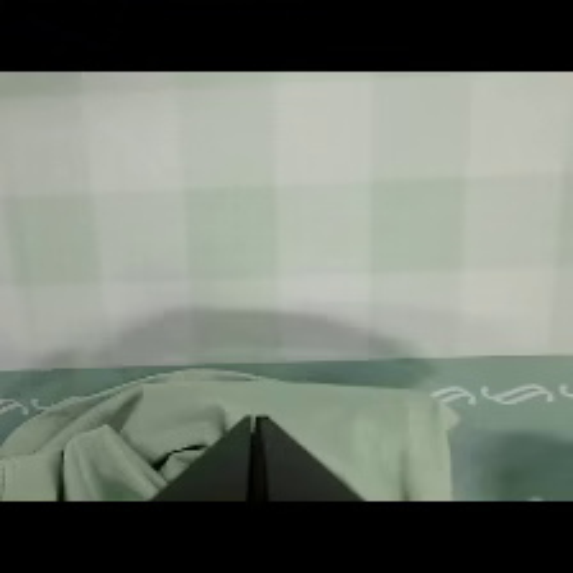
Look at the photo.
Q1. Does the spot at pixel (x=433, y=113) lie beyond 4 inches of the camera?
A1. yes

Q2. What's the spatial distance between the spot at pixel (x=400, y=162) and the spot at pixel (x=433, y=113)? Tell me briefly.
A2. Around 0.9 inches, point to point.

Q3. Tell me the distance from the viewpoint to the spot at pixel (x=147, y=313). Answer in a sentence.
A3. The camera is 11.1 inches from the spot at pixel (x=147, y=313).

Q4. I'd like the distance from the camera to the spot at pixel (x=19, y=170). Tell me briefly.
A4. 10.3 inches.

Q5. How far does the camera sit from the spot at pixel (x=400, y=162)? Tell me briefly.
A5. Approximately 10.2 inches.

Q6. How far from the camera would you say the spot at pixel (x=113, y=101) is? Tell me briefly.
A6. Looks like 9.9 inches.

Q7. So how far away from us is the spot at pixel (x=443, y=287) in this picture? Tell me briefly.
A7. 10.8 inches, roughly.

